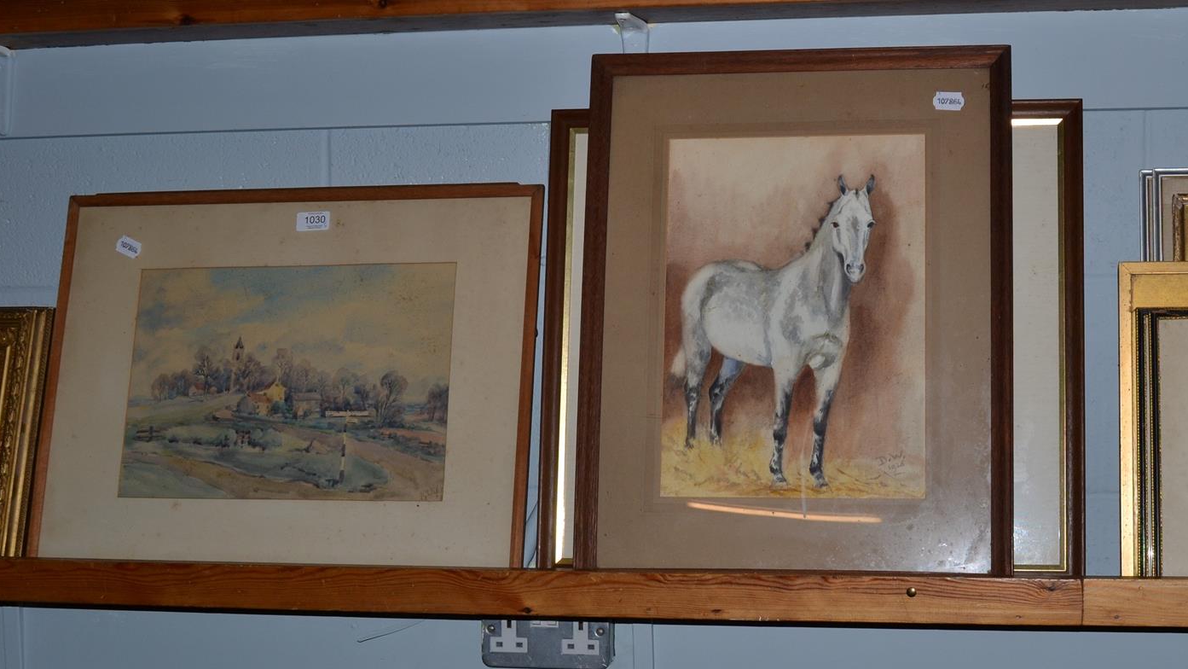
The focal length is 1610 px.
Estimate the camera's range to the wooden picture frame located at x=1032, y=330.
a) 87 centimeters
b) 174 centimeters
b)
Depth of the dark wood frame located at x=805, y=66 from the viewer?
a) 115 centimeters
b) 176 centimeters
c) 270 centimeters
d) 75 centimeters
b)
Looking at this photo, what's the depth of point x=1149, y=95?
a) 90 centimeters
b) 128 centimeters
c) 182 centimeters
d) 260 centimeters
c)
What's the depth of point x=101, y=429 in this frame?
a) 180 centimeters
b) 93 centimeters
a)
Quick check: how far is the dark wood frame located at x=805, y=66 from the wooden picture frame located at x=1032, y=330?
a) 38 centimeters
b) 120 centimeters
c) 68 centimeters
a)
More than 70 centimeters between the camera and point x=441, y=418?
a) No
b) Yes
b)
